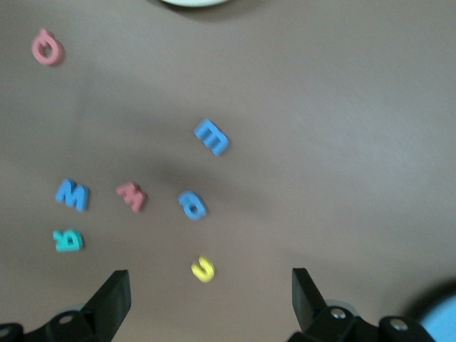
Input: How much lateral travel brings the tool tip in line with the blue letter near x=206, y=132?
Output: 0.014 metres to the left
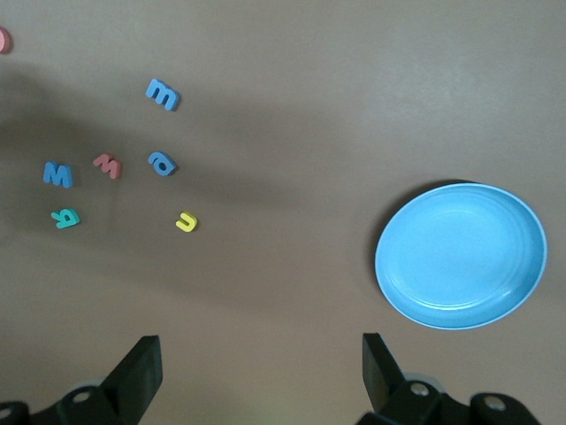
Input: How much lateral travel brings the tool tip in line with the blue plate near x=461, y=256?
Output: 0.237 metres to the right
